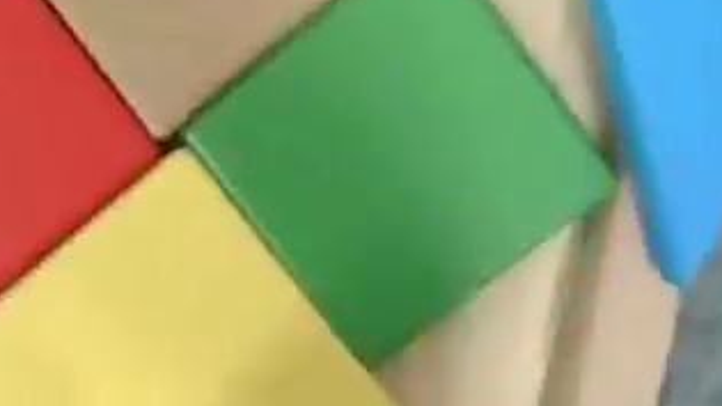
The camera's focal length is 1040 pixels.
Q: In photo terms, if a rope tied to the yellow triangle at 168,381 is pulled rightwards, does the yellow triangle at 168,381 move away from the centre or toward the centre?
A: Toward the centre.
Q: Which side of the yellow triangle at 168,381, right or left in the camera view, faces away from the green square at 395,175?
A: Left.
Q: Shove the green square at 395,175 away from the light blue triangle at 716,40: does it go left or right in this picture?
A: Left.
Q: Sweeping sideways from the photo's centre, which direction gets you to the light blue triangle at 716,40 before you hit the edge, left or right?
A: Right.
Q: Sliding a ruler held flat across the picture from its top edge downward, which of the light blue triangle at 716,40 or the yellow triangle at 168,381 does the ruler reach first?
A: The light blue triangle.
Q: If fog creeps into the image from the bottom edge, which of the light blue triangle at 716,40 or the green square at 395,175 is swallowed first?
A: The green square.
